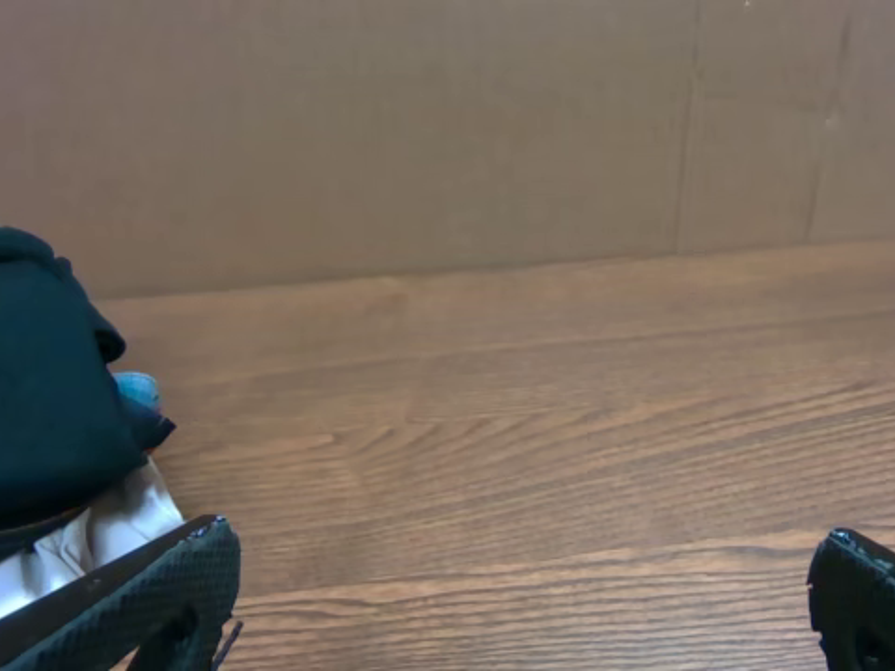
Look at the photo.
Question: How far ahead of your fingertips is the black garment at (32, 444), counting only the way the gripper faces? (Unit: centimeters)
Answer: 11.5 cm

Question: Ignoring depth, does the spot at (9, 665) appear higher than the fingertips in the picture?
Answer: No

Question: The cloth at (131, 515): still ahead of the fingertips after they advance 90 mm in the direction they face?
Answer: Yes

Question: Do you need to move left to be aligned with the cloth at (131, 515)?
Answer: Yes

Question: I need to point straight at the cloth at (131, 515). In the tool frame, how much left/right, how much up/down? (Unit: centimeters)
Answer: Left: 19.2 cm, then down: 13.2 cm

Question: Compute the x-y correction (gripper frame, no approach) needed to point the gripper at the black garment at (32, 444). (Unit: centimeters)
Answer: Left: 18.8 cm, then down: 6.4 cm

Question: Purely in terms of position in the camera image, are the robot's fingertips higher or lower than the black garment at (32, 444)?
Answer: Lower

